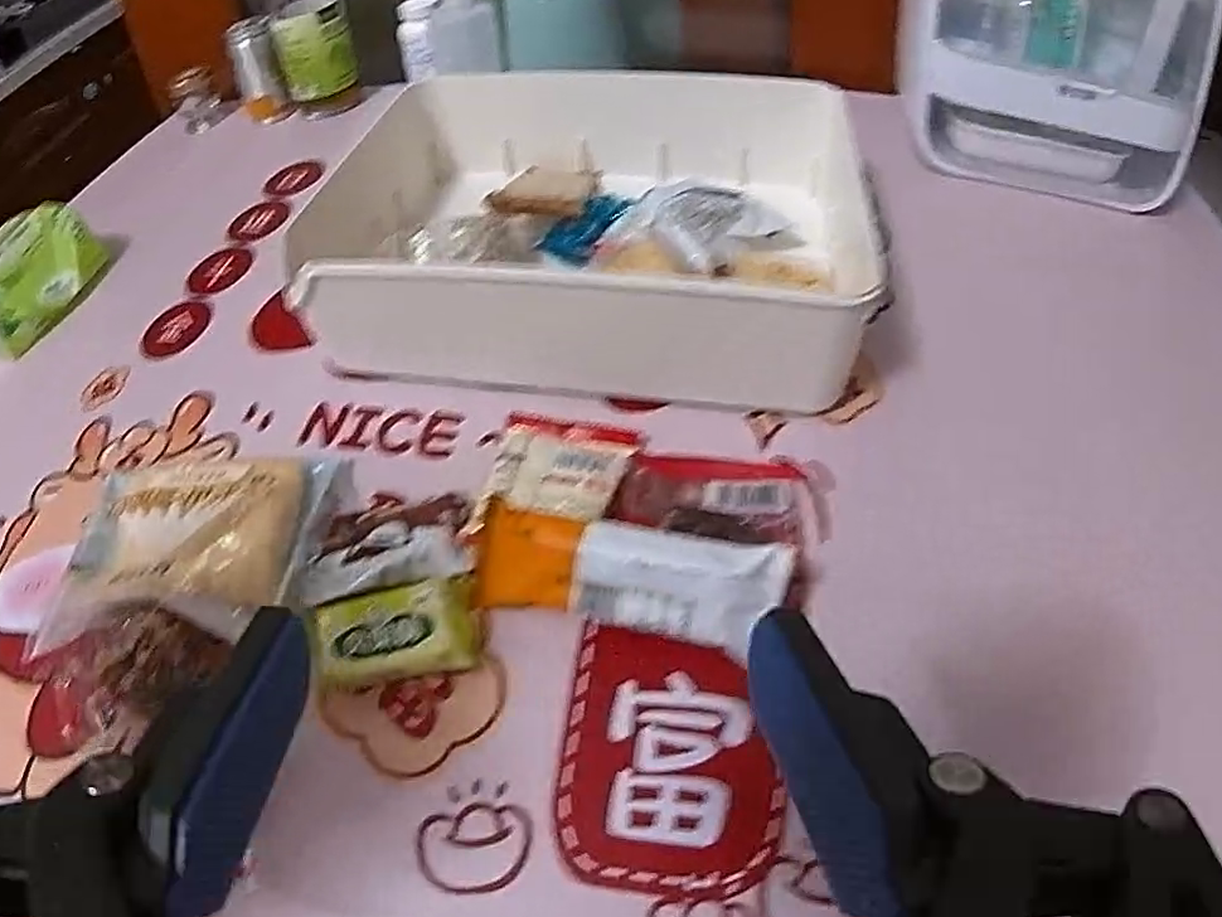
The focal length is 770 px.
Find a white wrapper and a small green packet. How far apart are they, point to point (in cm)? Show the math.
White wrapper: at (684, 576), depth ≈ 29.3 cm
Small green packet: at (394, 632), depth ≈ 31.1 cm
Offset in the image plane ≈ 12.0 cm
Depth offset = 31.1 - 29.3 = 1.8 cm
Straight-line distance = √(offset in the image plane² + depth offset²) = √(12.0² + 1.8²) = 12.1 cm
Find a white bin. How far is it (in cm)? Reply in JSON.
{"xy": [577, 330], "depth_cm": 37.4}
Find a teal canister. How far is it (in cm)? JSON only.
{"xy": [558, 15], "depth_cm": 58.9}
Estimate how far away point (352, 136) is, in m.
0.686
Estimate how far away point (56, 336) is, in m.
0.531
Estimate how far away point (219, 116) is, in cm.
78.1
